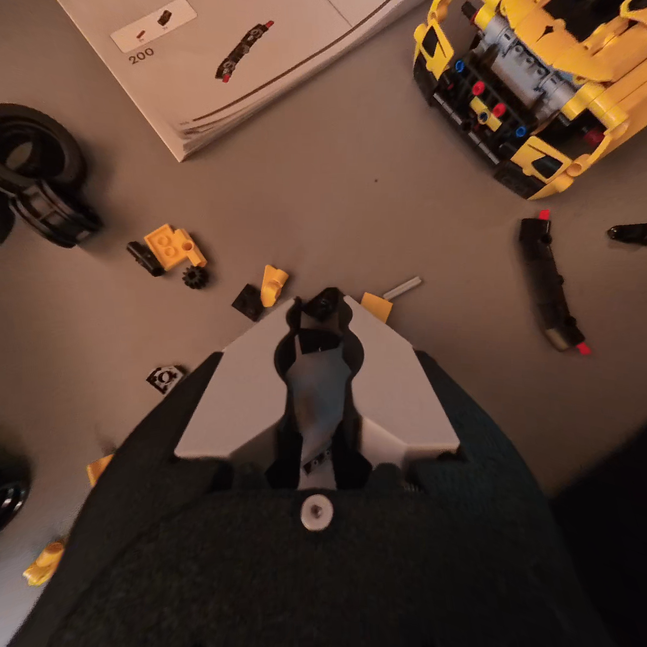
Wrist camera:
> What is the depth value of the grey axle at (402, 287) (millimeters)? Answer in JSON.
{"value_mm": 154}
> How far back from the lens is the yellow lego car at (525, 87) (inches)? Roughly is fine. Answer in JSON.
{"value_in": 6}
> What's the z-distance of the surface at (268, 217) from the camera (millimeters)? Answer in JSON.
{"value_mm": 163}
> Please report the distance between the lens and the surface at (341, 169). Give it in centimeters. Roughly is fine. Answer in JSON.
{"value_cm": 17}
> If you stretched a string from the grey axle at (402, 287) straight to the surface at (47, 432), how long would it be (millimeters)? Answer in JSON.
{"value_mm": 211}
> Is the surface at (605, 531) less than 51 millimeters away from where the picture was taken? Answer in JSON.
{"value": false}
